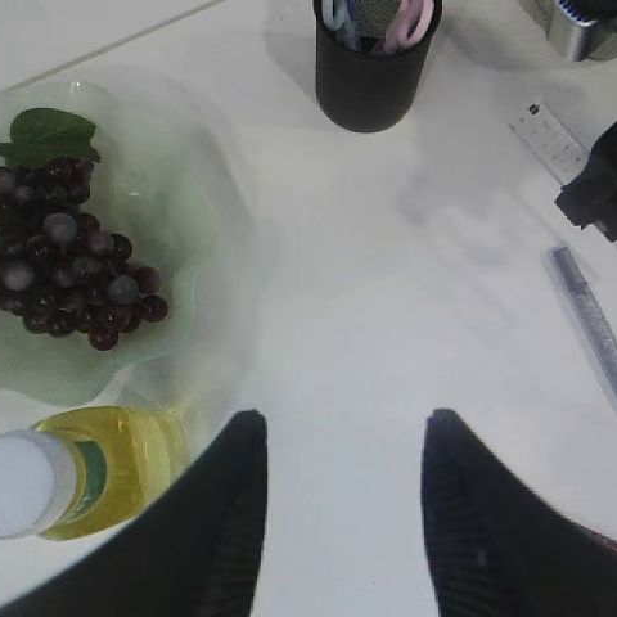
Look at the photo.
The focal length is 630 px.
To face the scissors seen at x=409, y=25 head-on, the hand should translate 4.3 centimeters right and 8.3 centimeters up.
To face the pen holder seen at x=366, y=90 head-on, the hand should translate 1.8 centimeters right and 4.2 centimeters up.
To face the bottle cap head-on, the hand should translate 12.3 centimeters left and 8.2 centimeters down.
Looking down the gripper's axis, the fingertips are behind the bottle cap by 9.7 centimeters.
Depth-wise, along the approach, the scissors seen at x=409, y=25 lie in front of the fingers by 33.5 centimeters.
The gripper's remaining advance to be level with the pen holder is 35.9 centimeters.
